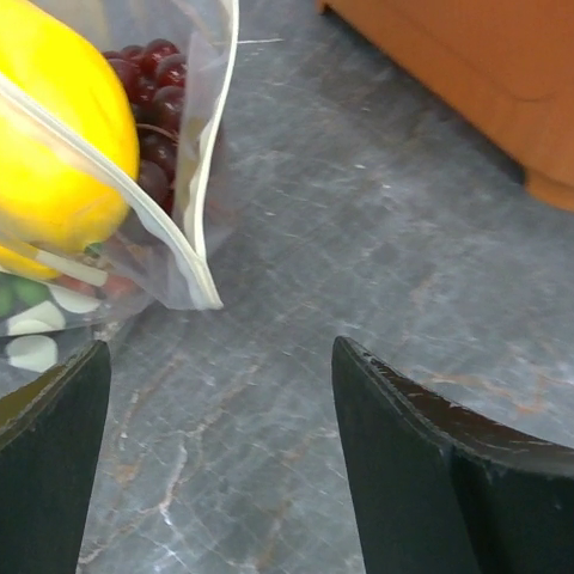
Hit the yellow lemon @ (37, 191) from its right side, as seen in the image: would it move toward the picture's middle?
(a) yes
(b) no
b
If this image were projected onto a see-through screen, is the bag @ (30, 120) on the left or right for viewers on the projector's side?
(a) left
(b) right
a
